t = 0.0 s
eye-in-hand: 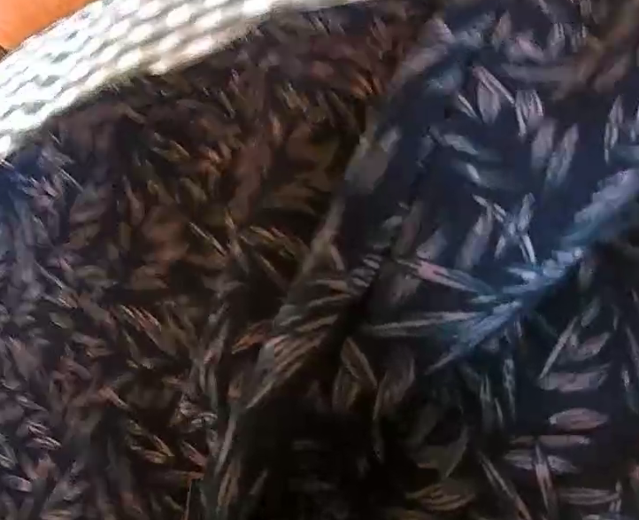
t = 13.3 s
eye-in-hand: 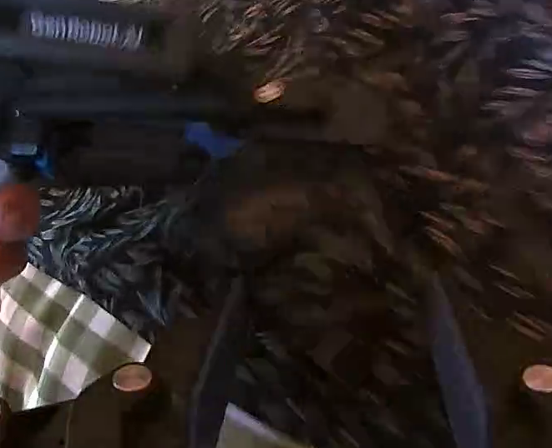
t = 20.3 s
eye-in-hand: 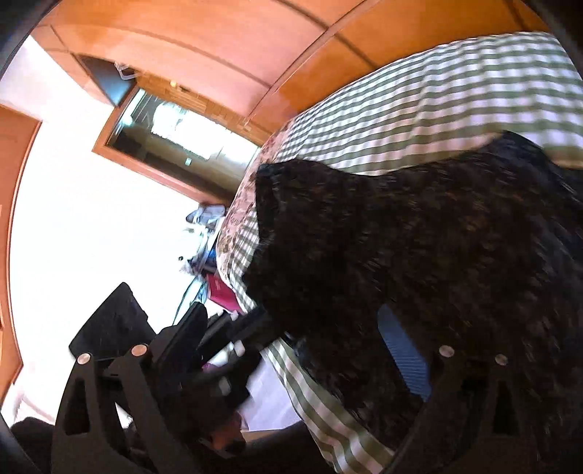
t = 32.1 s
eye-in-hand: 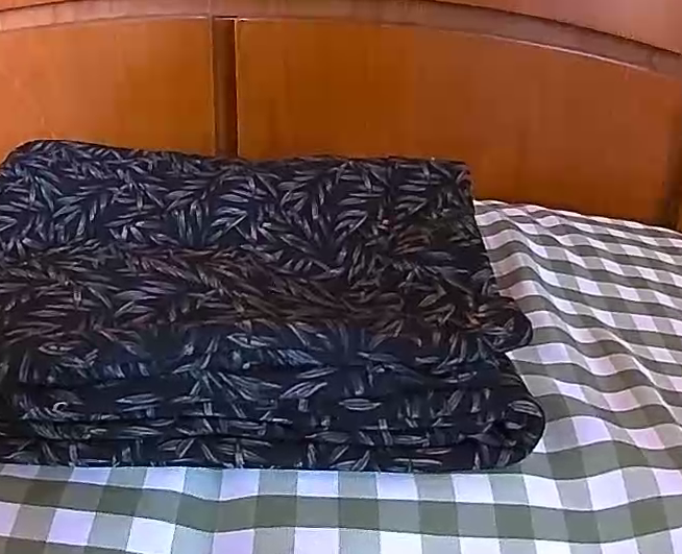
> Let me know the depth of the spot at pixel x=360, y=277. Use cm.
31 cm.
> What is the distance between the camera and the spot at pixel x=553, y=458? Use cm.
25 cm or so.
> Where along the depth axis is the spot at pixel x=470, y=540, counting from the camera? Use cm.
21 cm or so.
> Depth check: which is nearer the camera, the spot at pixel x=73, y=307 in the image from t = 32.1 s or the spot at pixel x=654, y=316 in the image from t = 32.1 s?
The spot at pixel x=73, y=307 in the image from t = 32.1 s is closer to the camera.
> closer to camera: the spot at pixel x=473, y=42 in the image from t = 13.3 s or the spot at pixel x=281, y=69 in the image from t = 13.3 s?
The spot at pixel x=473, y=42 in the image from t = 13.3 s, I think.
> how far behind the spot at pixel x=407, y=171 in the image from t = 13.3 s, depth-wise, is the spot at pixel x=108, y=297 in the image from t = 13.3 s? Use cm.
By about 3 cm.
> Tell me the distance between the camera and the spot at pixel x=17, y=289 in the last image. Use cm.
Roughly 25 cm.
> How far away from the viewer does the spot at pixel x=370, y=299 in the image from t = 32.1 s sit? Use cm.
Around 28 cm.
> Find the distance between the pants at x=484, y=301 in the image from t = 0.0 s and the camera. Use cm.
About 12 cm from the camera.
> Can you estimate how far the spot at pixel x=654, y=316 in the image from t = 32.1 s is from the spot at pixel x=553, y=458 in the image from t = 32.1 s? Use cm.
Straight line: 17 cm.
